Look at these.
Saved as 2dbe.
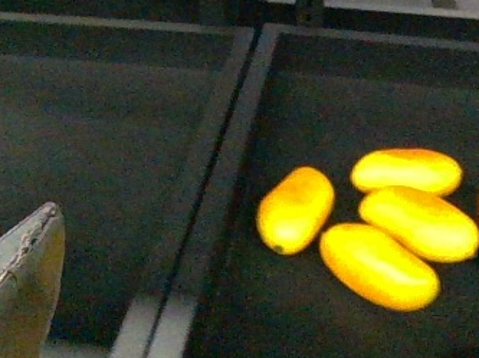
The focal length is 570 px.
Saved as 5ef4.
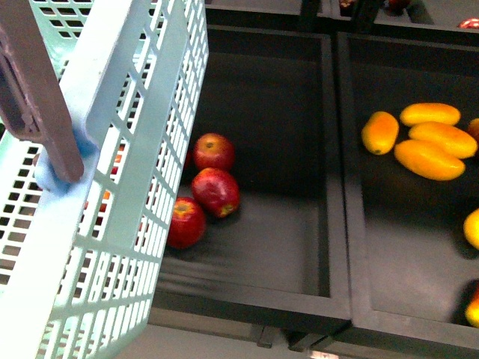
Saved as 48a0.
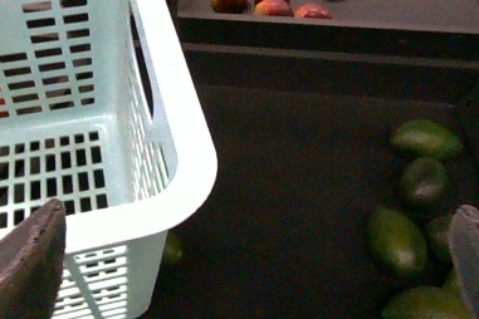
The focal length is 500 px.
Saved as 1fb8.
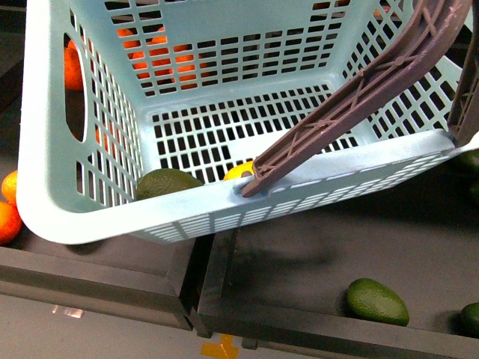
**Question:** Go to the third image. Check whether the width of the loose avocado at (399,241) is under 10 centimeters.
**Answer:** Yes

